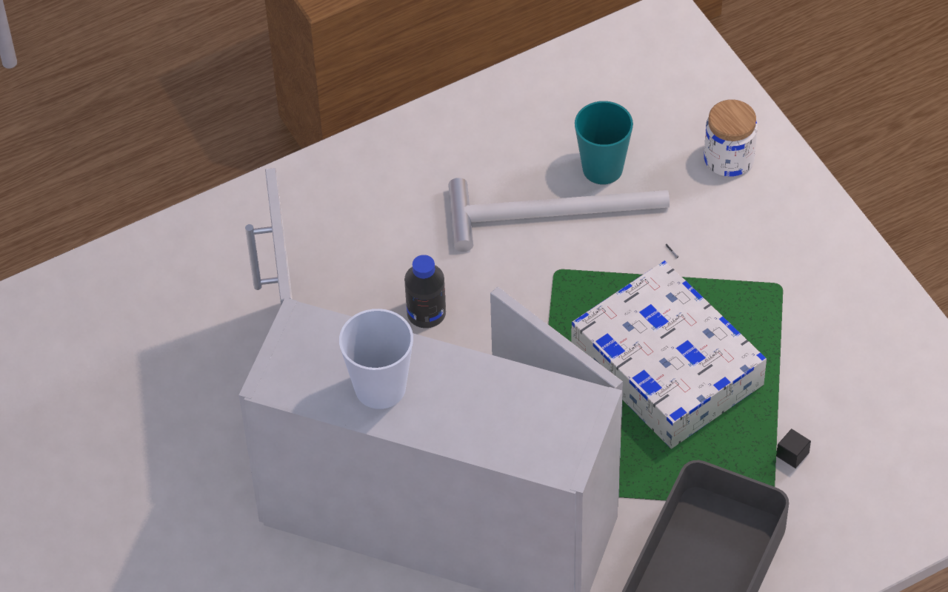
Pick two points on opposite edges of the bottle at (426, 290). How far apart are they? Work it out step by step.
Real size ≈ 5.3 cm
Edges: (405, 292), (444, 290)
Size in pixels = √((444 − 405)² + (292 − 290)²) = 39 px
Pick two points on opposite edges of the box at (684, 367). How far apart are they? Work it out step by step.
Real size ≈ 21.8 cm
Edges: (617, 291), (723, 411)
Size in pixels = √((723 − 617)² + (411 − 291)²) = 160 px
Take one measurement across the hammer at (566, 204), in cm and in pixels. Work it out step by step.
Real size ≈ 30.5 cm
Edges: (451, 215), (668, 195)
Size in pixels = √((668 − 451)² + (215 − 195)²) = 218 px
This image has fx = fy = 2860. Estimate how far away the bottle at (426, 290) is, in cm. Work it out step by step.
Depth = focal length × real size / size in pixels = 2860 × 5.3 / 39 = 388.7 cm
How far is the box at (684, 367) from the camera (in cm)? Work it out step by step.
Depth = focal length × real size / size in pixels = 2860 × 21.8 / 160 = 389.7 cm
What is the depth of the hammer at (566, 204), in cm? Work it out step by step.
Depth = focal length × real size / size in pixels = 2860 × 30.5 / 218 = 400.1 cm
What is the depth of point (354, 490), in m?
3.575
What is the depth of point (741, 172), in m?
4.039
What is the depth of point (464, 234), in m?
3.967
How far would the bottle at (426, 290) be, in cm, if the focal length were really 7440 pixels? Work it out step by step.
Depth = focal length × real size / size in pixels = 7440 × 5.3 / 39 = 1011.1 cm
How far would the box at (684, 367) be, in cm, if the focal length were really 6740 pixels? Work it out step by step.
Depth = focal length × real size / size in pixels = 6740 × 21.8 / 160 = 918.3 cm
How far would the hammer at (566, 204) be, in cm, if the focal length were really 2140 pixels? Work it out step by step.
Depth = focal length × real size / size in pixels = 2140 × 30.5 / 218 = 299.4 cm
